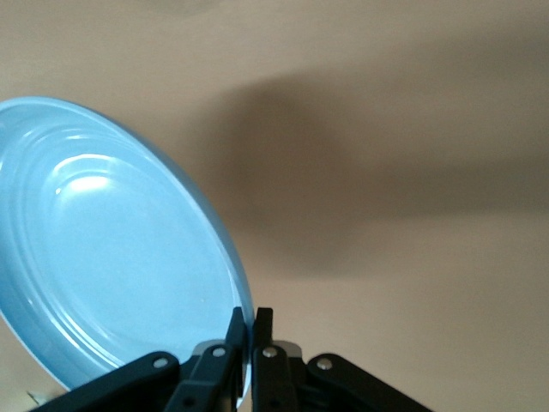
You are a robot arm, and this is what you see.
<question>how far is it pixel [494, 176] to pixel [433, 72]
A: 5 cm B: 10 cm</question>
<answer>B</answer>
<question>how far is it pixel [497, 56] to pixel [244, 263]
A: 20 cm B: 13 cm C: 45 cm D: 30 cm</question>
<answer>D</answer>
<question>how far is it pixel [177, 148] to pixel [425, 303]
A: 21 cm B: 30 cm</question>
<answer>B</answer>
<question>In terms of distance from the camera, does pixel [465, 317] exceed pixel [494, 176]?
A: Yes B: No</question>
<answer>A</answer>
<question>Which is farther out, pixel [425, 303] or pixel [433, 72]?
A: pixel [425, 303] B: pixel [433, 72]</question>
<answer>A</answer>
